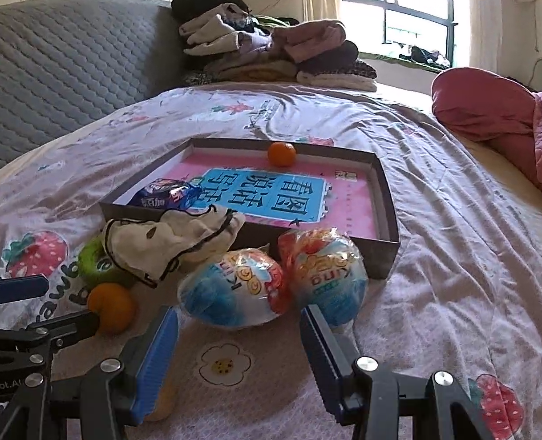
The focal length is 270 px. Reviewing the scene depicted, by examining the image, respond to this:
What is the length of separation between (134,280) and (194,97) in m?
0.787

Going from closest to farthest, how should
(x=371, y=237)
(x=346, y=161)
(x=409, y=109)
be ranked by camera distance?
(x=371, y=237) → (x=346, y=161) → (x=409, y=109)

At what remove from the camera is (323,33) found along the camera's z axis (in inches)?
40.97

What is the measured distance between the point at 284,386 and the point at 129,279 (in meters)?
0.143

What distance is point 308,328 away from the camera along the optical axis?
4.04 inches

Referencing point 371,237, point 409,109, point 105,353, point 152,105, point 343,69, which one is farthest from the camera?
point 343,69

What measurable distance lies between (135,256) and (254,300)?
78 millimetres

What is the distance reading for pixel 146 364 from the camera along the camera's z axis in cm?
7.0

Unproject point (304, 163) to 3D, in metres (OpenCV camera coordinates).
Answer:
(0.051, -0.086, 0.405)

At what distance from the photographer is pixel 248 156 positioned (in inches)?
16.70

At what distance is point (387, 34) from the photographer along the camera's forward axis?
2551 millimetres

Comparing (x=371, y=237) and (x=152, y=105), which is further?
(x=152, y=105)

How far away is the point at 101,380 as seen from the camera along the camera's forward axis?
2.26 inches

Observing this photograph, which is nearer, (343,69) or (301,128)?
(301,128)

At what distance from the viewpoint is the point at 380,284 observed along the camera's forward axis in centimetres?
20.9

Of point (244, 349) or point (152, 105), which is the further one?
point (152, 105)

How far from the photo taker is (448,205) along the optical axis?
0.297 meters

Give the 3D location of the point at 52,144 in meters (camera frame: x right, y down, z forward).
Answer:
(-0.593, -0.226, 0.558)

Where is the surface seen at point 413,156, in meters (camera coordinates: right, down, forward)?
(0.265, -0.120, 0.448)

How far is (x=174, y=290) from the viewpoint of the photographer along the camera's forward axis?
19.6 centimetres

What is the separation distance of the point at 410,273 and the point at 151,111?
30.70 inches

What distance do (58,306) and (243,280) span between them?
176 mm

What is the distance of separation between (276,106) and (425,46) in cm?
320.3
